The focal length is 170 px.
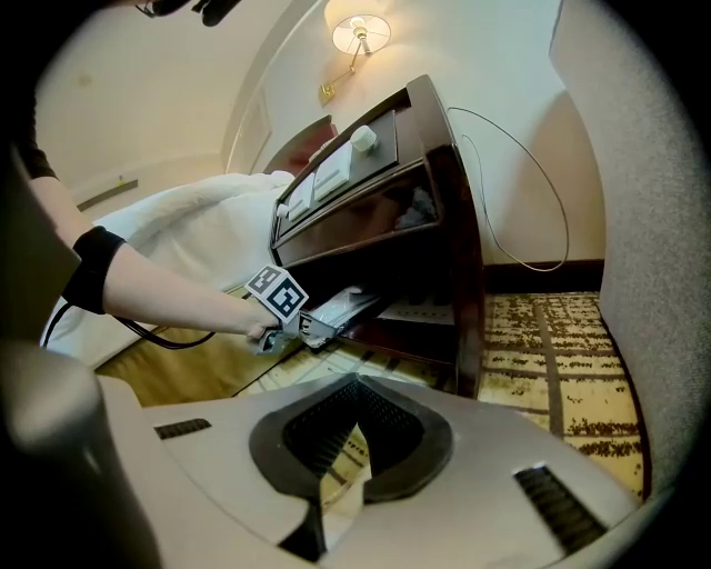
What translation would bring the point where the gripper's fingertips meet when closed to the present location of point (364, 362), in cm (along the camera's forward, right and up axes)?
(32.2, 3.3, -14.8)

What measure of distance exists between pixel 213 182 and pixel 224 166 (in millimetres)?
3086

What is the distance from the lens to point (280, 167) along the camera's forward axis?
106.6cm

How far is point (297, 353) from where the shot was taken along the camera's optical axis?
22.24 inches

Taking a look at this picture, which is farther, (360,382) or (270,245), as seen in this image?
(270,245)

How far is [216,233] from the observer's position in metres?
0.38

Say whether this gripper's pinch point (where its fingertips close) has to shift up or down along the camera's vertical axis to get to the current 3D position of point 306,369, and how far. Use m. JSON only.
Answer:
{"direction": "down", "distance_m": 0.194}

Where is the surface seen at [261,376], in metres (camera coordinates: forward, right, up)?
(0.476, -0.311, -0.291)

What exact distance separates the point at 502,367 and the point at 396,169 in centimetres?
41.0

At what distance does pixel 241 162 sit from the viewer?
1.55m

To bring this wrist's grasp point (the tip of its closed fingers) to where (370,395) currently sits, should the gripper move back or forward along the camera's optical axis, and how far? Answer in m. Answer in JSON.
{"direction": "back", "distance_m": 0.019}

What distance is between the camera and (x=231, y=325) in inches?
9.99

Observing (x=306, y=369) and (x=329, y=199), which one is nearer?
(x=329, y=199)

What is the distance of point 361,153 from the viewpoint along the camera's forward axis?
0.21 metres

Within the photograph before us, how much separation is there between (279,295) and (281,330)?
7.0 centimetres

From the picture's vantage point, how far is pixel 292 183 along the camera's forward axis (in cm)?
37.8

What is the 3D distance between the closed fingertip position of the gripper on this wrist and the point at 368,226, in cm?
17.3

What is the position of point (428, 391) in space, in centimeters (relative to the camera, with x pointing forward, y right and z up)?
(7.9, 4.0, -5.6)

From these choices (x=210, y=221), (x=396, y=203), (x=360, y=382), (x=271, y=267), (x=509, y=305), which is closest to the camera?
(x=360, y=382)

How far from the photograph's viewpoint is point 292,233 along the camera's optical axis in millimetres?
346

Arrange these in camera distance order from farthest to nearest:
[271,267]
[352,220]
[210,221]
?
[210,221], [271,267], [352,220]

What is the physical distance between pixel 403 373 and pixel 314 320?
23.4 cm

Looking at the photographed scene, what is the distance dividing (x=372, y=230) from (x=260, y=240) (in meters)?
0.43

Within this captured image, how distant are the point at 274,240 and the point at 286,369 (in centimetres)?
40.5

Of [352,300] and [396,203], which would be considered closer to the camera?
[396,203]

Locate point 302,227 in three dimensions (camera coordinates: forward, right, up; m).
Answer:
(0.310, -0.103, 0.120)

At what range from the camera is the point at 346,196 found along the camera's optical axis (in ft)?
0.74
